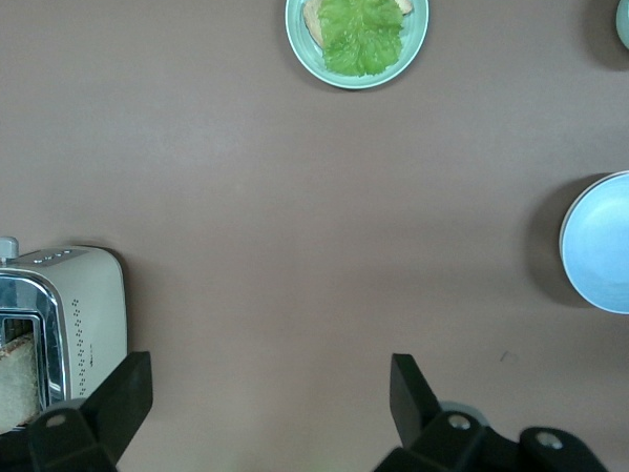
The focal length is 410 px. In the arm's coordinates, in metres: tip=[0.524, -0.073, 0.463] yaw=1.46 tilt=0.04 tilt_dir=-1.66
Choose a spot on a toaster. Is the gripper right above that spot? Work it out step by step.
Toaster: pixel (60, 293)
Going straight down, the gripper lands at: (301, 237)
Error right in the image ≈ -0.284 m
Error up in the image ≈ -0.043 m
Image right, in the arm's axes = (cos(yaw), sin(yaw)) = (cos(1.46), sin(1.46)) = (0.111, 0.994)
Image up, in the arm's axes = (-sin(yaw), cos(yaw)) = (-0.994, 0.111)
Move = error right * image right + error up * image up = -0.284 * (0.111, 0.994) + (-0.043) * (-0.994, 0.111) = (0.011, -0.287) m
New position = tip + move = (0.524, -0.073) + (0.011, -0.287) = (0.535, -0.360) m
Distance to move = sqrt(0.011^2 + (-0.287)^2) = 0.287 m
Lined up (within 0.02 m)? 0.287 >= 0.02, so no
